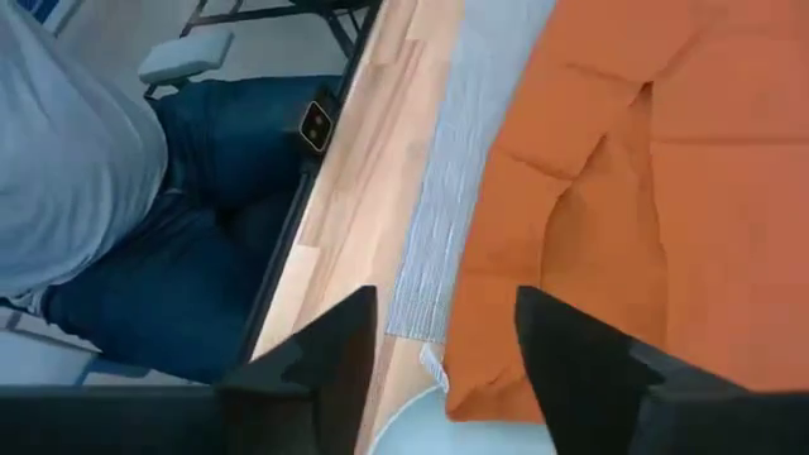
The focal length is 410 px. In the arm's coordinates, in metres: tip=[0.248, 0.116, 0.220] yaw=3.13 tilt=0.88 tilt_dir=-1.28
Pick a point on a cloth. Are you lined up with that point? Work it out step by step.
Cloth: pixel (638, 216)
Where the gripper would land if lowered straight down: (527, 388)
Gap right in the image ~ 0.101 m
Gap up in the image ~ 0.122 m
Image right, in the arm's axes = (cos(yaw), sin(yaw)) = (cos(3.13), sin(3.13)) = (-1.000, 0.012)
Image up, in the arm's axes = (-sin(yaw), cos(yaw)) = (-0.012, -1.000)
Move = gap right * image right + gap up * image up = 0.101 * (-1.000, 0.012) + 0.122 * (-0.012, -1.000) = (-0.102, -0.121) m
Target = tip + move = (0.248, 0.116) + (-0.102, -0.121) = (0.146, -0.005) m
Distance to move = sqrt((-0.102)**2 + (-0.121)**2) = 0.158 m
Lined up (within 0.02 m)? 0.158 >= 0.02, so no
